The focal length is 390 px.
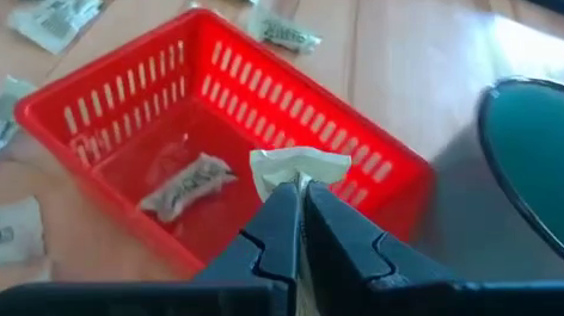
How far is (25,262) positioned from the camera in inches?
6.54

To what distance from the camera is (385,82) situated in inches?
12.29

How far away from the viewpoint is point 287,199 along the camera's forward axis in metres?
0.094

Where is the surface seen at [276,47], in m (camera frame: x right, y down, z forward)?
(-0.004, -0.086, 0.298)

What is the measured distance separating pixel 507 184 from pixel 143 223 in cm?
12.9

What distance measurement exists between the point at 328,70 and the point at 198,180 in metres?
0.149

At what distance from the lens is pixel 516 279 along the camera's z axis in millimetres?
154

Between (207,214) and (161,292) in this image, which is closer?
(161,292)

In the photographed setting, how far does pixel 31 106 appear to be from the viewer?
0.147 meters

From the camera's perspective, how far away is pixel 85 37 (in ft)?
0.809

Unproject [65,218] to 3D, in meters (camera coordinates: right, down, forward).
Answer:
(-0.102, 0.029, 0.182)

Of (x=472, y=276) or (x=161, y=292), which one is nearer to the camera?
(x=161, y=292)

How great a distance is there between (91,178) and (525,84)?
0.641 ft

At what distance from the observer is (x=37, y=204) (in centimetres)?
17.9

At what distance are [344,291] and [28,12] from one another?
264 millimetres

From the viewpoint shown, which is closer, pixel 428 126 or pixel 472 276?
pixel 472 276

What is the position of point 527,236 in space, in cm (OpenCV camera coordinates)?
(8.6, 2.8, 13.9)

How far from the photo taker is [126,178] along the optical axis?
0.199m

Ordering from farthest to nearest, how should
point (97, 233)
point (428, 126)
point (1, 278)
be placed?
point (428, 126), point (97, 233), point (1, 278)

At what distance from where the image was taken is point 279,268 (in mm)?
63

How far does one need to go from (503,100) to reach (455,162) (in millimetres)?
40

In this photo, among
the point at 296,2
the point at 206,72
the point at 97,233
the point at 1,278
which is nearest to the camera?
the point at 1,278

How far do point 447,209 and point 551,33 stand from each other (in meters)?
0.412
